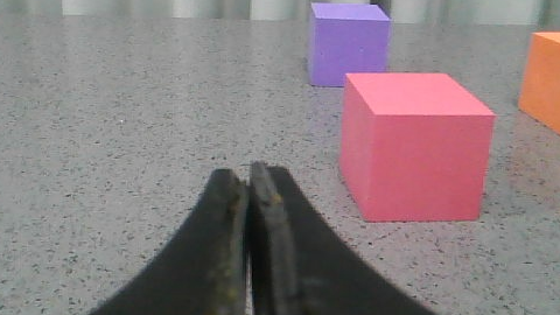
nearer of the purple block @ (348, 34) and the pinkish-red block @ (415, 130): The pinkish-red block.
the pinkish-red block @ (415, 130) width (real): 0.081 m.
